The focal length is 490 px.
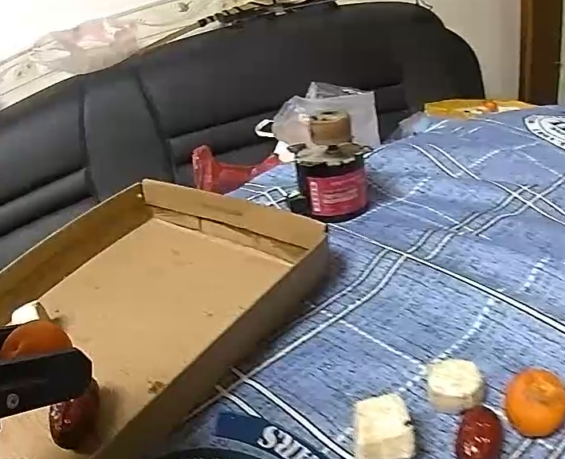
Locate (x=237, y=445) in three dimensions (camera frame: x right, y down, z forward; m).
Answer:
(-0.025, 0.105, 0.227)

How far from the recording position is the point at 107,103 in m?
1.116

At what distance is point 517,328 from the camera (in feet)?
0.842

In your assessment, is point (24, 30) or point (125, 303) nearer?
point (125, 303)

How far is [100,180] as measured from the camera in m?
1.118

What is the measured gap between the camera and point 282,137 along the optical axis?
89.2 cm

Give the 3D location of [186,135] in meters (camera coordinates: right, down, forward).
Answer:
(-0.232, -0.232, 1.155)

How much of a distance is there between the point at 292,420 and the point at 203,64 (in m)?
1.085

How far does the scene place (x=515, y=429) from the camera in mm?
196

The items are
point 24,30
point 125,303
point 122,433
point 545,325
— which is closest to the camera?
point 122,433

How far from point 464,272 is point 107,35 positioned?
1093 millimetres

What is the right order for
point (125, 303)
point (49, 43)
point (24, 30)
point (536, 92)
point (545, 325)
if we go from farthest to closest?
point (536, 92) → point (24, 30) → point (49, 43) → point (125, 303) → point (545, 325)

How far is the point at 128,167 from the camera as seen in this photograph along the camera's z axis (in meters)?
1.128

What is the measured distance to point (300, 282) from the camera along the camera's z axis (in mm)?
306

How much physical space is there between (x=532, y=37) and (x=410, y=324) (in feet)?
4.546

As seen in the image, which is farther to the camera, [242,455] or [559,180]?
[559,180]

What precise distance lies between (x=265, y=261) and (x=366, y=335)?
10.8 cm

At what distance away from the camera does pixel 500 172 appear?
0.444 m

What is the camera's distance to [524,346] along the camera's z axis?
9.78 inches

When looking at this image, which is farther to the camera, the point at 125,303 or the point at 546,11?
the point at 546,11

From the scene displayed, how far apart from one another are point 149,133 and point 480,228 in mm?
931

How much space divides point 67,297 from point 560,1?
5.068 ft

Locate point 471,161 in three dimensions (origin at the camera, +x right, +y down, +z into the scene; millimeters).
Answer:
(181, -75, 460)
